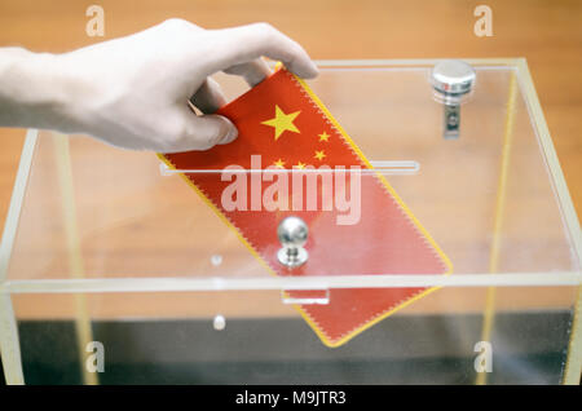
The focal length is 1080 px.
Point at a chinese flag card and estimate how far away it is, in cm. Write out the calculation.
Location: (321, 202)
Edge pixels: (225, 106), (404, 305)
Size in pixels = sqrt((404 - 225)**2 + (305 - 106)**2) = 268 px
Actual size ~ 17.5 cm
Distance from the camera = focal length * actual size / size in pixels = 1080 * 17.5 / 268 = 70.5 cm
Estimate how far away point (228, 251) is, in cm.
70.1
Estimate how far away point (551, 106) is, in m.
1.053
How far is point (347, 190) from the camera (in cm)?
72.5
